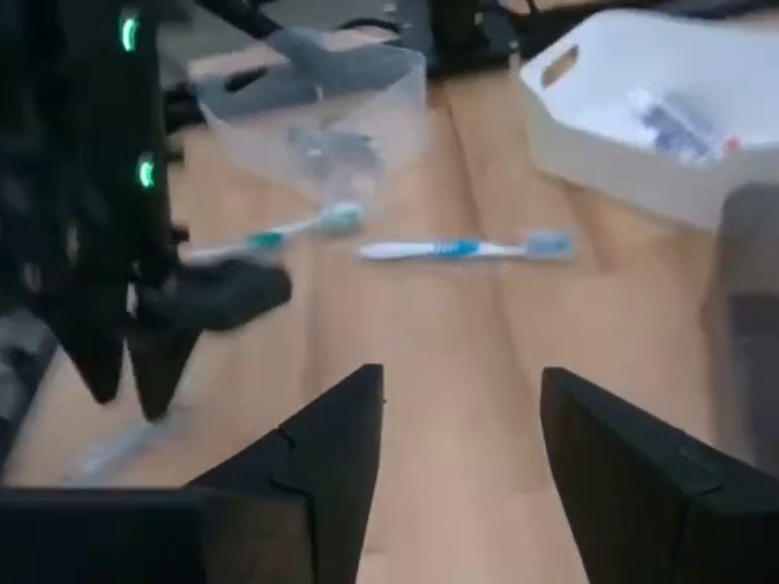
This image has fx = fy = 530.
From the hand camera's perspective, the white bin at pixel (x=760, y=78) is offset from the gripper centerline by 7 centimetres up.
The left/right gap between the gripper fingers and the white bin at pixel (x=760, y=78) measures 25 centimetres right.
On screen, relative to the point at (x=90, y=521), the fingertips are higher.
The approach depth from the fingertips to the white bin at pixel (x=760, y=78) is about 33 centimetres.
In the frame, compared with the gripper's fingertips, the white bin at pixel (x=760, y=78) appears higher.
